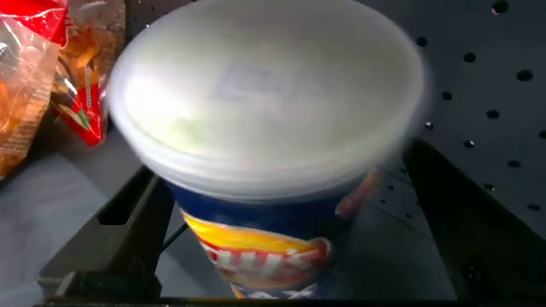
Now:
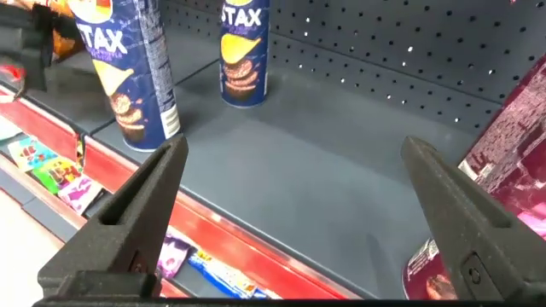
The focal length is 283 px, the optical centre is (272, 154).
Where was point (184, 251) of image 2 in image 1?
out of view
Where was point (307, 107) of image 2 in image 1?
out of view
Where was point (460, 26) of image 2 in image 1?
out of view
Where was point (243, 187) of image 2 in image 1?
out of view
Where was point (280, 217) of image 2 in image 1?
out of view
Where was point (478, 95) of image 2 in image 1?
out of view
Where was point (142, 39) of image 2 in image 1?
out of view
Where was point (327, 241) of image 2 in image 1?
out of view
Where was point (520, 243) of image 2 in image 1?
on the gripper
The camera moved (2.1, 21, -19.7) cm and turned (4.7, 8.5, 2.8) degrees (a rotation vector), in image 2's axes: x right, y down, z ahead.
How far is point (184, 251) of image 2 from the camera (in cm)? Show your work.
In image 1: out of view, so can't triangulate
Depth ≈ 64.8 cm
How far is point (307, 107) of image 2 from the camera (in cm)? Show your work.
In image 1: out of view, so can't triangulate
Depth ≈ 40.4 cm
